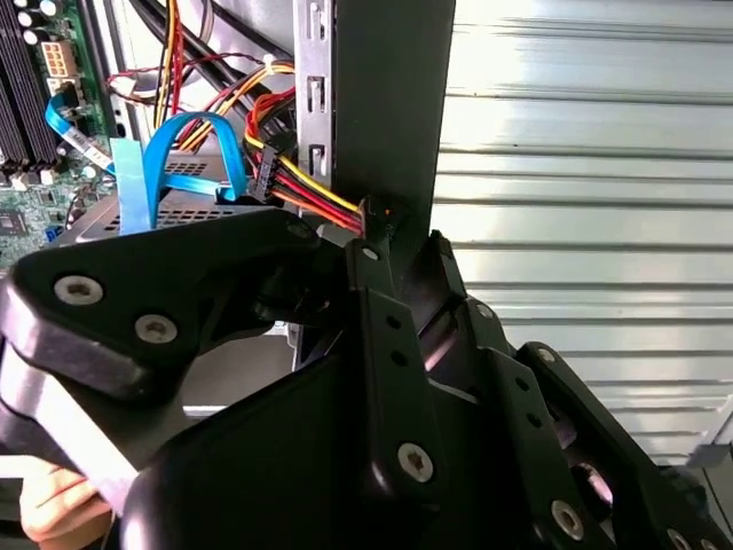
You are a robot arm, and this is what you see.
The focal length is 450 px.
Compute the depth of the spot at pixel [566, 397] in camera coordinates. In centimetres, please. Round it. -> 11 centimetres or so.
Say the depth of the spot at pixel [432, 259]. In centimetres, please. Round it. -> The depth is 15 centimetres.
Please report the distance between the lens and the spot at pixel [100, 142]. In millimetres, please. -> It's 303 millimetres away.
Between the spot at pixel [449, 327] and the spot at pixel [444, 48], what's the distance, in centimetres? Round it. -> 9 centimetres
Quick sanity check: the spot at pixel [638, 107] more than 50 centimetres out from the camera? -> no
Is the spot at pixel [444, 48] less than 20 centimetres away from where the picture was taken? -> yes
